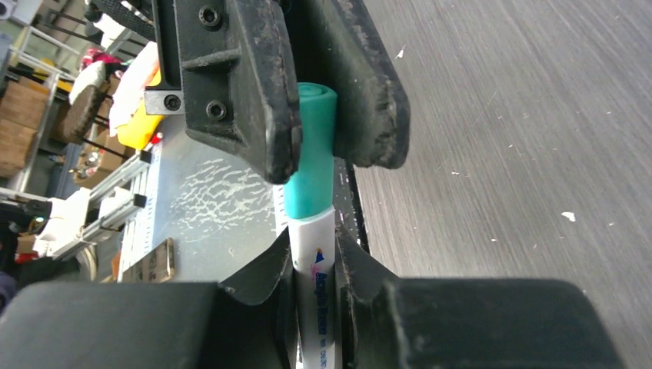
With the surface at (x=472, y=83) set to zero depth, the surface at (x=50, y=111) sits at 3151mm.
The camera sees the surface at (x=598, y=233) at a depth of 266mm.
Ranking the surface at (x=84, y=59) and the surface at (x=577, y=190) by depth, the farther comes out as the surface at (x=84, y=59).
The estimated depth of the surface at (x=604, y=56) from the camera is 300mm.
In camera coordinates, the surface at (x=566, y=58) has a depth of 318mm.
As the crow flies, the surface at (x=598, y=233) to the surface at (x=577, y=190) is 39mm.
